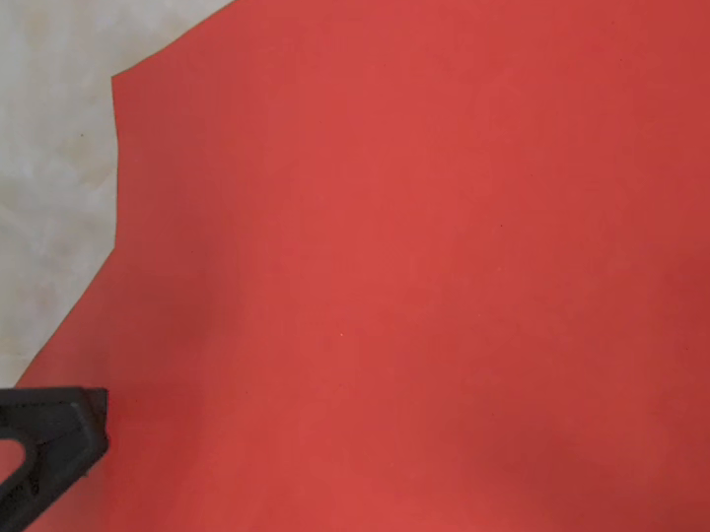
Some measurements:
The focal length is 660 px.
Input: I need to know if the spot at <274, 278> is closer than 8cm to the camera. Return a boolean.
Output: false
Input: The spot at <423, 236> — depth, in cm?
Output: The camera is 14.5cm from the spot at <423, 236>.
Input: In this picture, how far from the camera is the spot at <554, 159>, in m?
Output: 0.128m from the camera.
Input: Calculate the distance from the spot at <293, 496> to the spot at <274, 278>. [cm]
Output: roughly 5.1cm
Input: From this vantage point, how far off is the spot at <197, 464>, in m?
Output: That's 0.179m.
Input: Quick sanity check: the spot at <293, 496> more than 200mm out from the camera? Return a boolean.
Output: false
